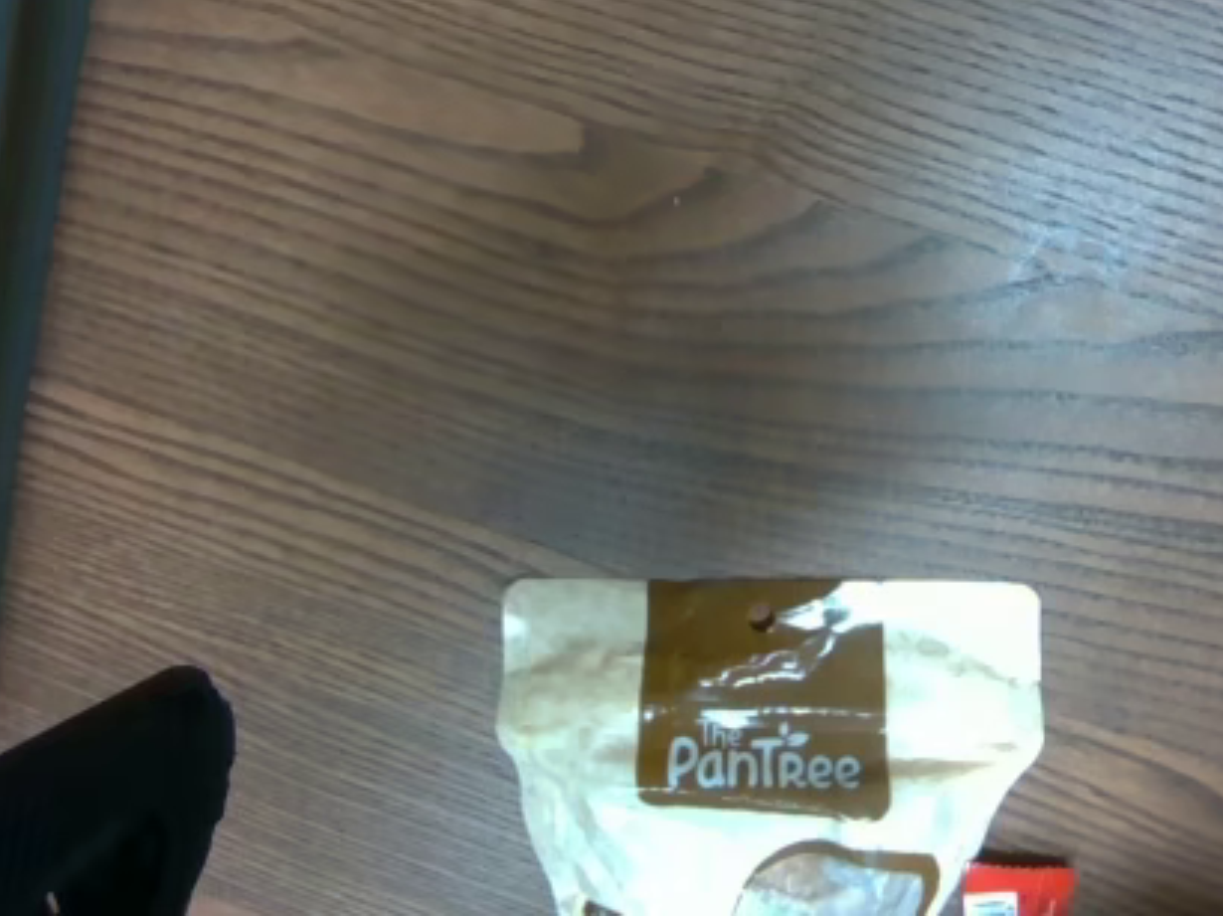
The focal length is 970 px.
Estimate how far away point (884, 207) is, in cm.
26.4
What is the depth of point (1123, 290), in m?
0.261
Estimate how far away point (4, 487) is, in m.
0.301
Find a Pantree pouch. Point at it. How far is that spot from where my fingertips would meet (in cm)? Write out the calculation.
Where the fingertips would meet: at (717, 724), depth ≈ 9.5 cm
Pantree pouch: at (771, 732), depth ≈ 27.2 cm
Forward = object depth - fingertip depth = 27.2 - 9.5 = 17.7 cm
Right of the fingertips ≈ 1.3 cm
Down from the fingertips ≈ 6.5 cm
Total distance = √(forward² + right² + down²) = √(17.7² + 1.3² + 6.5²) = 18.9 cm
